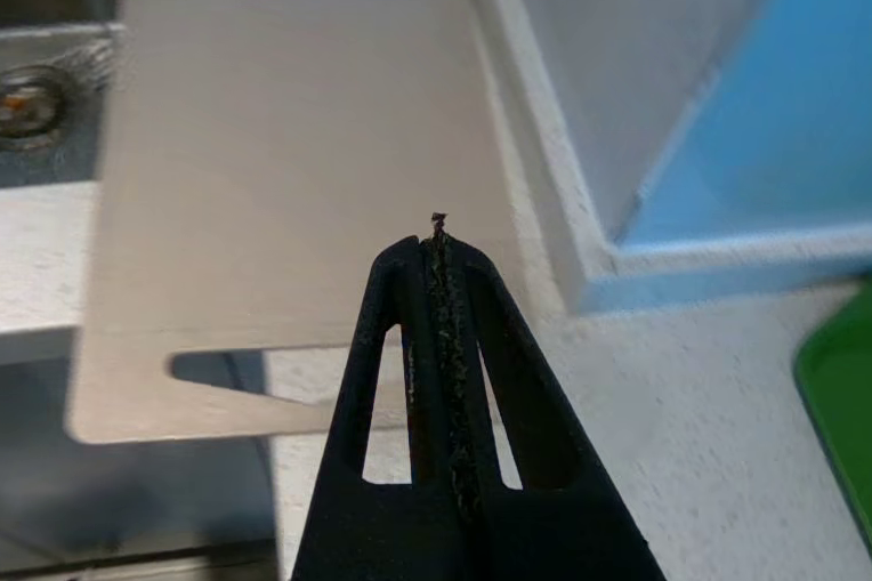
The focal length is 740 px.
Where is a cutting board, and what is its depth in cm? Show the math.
Pixel: (298, 116)
Endpoints: (99, 198), (505, 194)
Size in pixels = sqrt((505 - 99)^2 + (198 - 194)^2) = 406 px
Real size ≈ 24.0 cm
Distance = focal length * real size / size in pixels = 740 * 24.0 / 406 = 43.7 cm
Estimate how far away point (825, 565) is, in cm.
34.3
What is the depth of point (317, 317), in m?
0.401
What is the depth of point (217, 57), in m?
0.487
